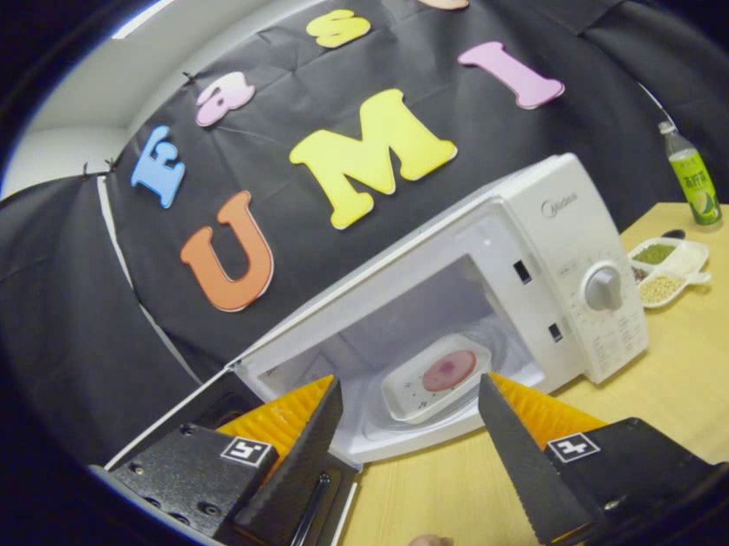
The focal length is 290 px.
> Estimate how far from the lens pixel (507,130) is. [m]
Around 0.479 m
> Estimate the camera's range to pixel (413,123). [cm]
Around 53.9 cm
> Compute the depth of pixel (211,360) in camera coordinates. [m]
Around 0.695 m
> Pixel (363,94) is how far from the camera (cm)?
Around 55.3 cm
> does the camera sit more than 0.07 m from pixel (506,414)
Yes
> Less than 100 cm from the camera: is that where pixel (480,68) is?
Yes
